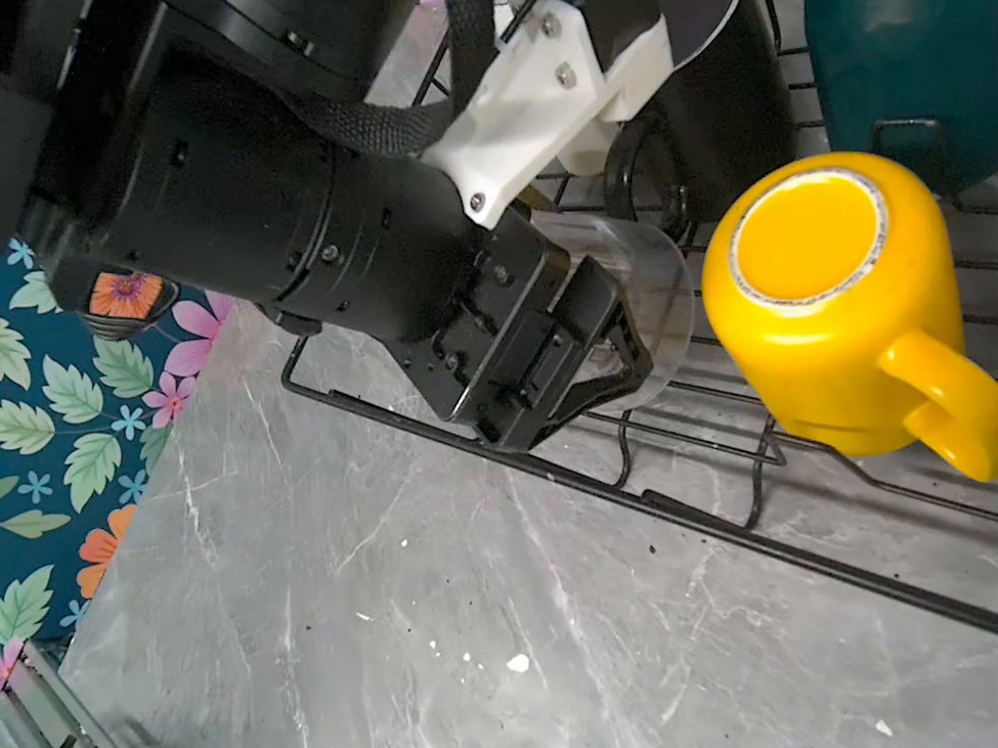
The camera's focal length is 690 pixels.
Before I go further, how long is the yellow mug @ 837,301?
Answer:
Around 4.5 inches, longest side.
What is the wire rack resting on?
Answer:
The wire rack is resting on a grey marbled countertop.
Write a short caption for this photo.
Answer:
A black robot gripper reaches over a wire dish rack on a grey marbled counter.
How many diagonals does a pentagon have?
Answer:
A pentagon has five diagonals.
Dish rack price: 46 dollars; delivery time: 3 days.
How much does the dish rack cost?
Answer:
The dish rack costs 46 dollars.
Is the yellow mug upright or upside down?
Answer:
The yellow mug is upside down.
